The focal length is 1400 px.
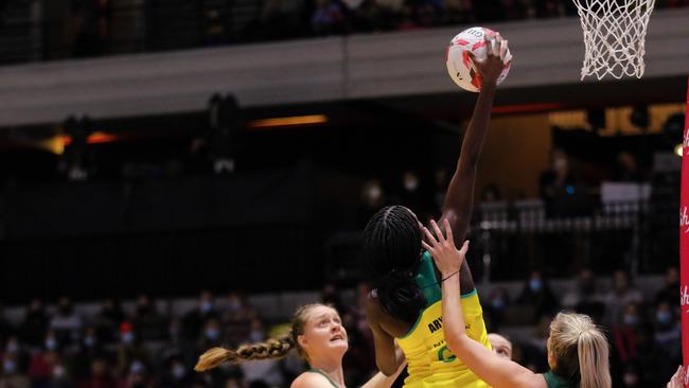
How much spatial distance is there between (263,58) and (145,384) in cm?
546

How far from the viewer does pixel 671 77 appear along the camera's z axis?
59.2ft

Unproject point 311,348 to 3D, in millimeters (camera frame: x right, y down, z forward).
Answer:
(-161, 743, 6723)

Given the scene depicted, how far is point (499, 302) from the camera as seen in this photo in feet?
52.3

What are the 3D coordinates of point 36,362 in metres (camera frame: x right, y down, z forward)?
(-3.86, 2.11, 17.50)

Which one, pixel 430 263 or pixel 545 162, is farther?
pixel 545 162

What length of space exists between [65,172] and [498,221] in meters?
7.30

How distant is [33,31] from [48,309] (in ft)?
19.4

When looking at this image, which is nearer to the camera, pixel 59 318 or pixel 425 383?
pixel 425 383

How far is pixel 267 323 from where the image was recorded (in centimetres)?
1762

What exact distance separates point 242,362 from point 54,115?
14470mm

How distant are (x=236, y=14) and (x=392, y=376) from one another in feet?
52.8

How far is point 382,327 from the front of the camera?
5812mm

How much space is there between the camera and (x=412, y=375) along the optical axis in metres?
5.85

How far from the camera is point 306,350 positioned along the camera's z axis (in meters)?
6.76

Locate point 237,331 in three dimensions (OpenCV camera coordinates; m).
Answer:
(-1.27, 1.64, 16.70)

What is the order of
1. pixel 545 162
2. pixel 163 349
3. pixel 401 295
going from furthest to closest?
pixel 545 162
pixel 163 349
pixel 401 295

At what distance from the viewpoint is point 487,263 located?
57.8 feet

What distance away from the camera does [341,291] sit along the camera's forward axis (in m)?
17.8

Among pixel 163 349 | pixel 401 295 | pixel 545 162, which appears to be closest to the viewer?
pixel 401 295

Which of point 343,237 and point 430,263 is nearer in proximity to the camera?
point 430,263

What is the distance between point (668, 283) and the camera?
49.3 feet

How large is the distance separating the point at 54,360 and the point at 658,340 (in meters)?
7.50
